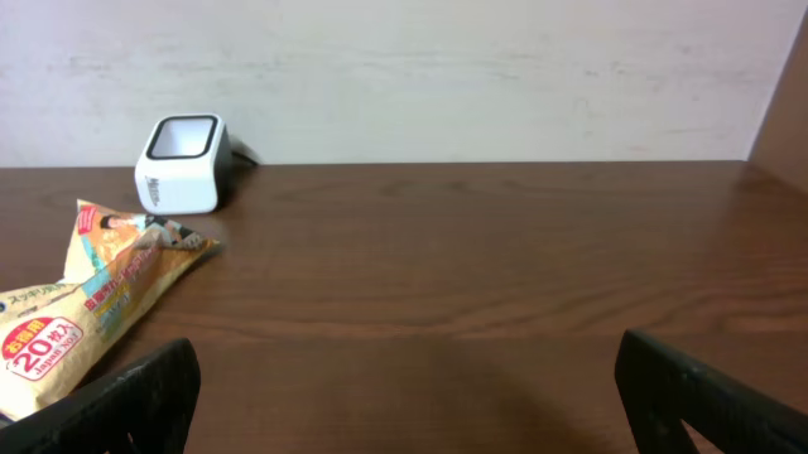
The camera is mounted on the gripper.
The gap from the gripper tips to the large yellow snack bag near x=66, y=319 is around twenty-eight centimetres.
